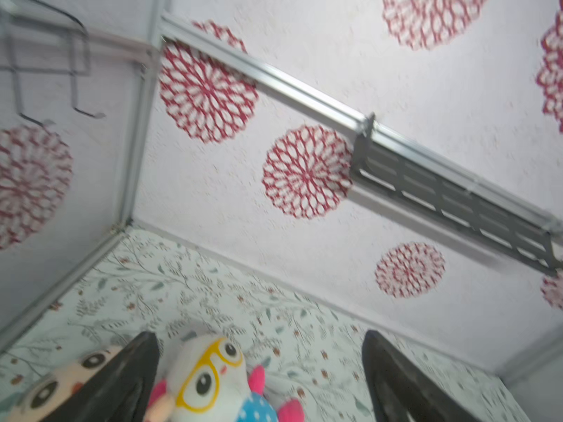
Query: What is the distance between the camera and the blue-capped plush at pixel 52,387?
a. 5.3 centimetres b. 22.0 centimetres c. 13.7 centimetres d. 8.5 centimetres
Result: b.
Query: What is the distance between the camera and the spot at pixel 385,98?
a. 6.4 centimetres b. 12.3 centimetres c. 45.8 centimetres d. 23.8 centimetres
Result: c.
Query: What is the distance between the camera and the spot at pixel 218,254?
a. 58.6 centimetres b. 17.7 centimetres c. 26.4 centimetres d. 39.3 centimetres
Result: a.
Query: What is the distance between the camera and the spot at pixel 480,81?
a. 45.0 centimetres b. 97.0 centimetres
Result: a.
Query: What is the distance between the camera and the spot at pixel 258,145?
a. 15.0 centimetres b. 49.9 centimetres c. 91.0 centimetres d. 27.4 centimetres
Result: b.
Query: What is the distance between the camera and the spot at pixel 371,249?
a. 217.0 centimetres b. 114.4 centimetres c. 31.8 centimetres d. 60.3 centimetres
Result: d.
